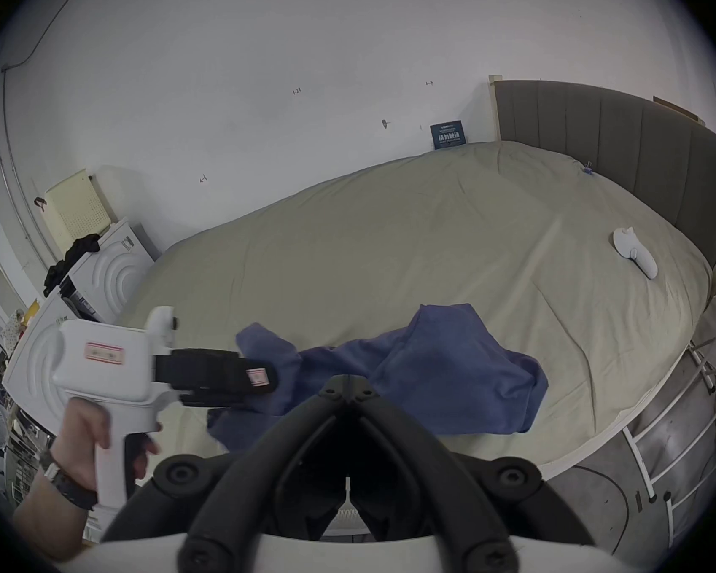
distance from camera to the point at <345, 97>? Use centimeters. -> 86 centimeters
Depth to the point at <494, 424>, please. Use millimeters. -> 185 millimeters
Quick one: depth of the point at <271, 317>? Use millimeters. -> 453 millimeters
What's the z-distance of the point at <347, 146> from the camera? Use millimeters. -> 1017 millimeters
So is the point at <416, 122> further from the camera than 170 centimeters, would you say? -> no
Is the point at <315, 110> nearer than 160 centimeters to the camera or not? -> yes
